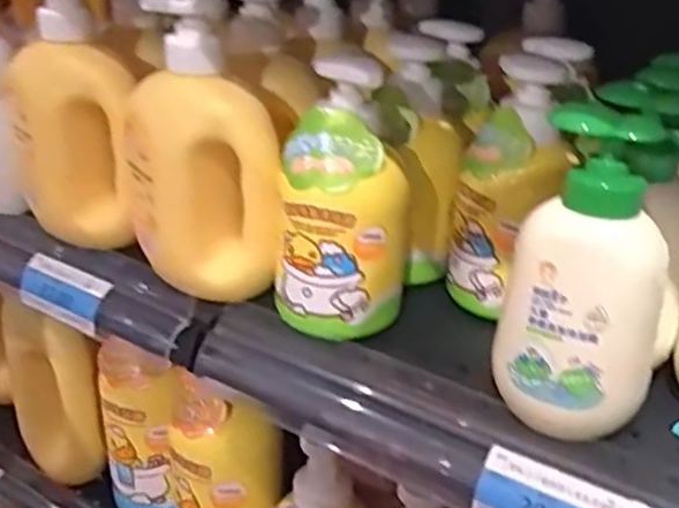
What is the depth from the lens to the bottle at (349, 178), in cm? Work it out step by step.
Edges: (352, 51), (338, 341)
Actual size across the line of sight ~ 17.4 cm
Apparent size = sqrt((352 - 338)**2 + (341 - 51)**2) = 290 px
Focal length ~ 750 px
Distance from the camera = focal length * actual size / apparent size = 750 * 17.4 / 290 = 45.0 cm
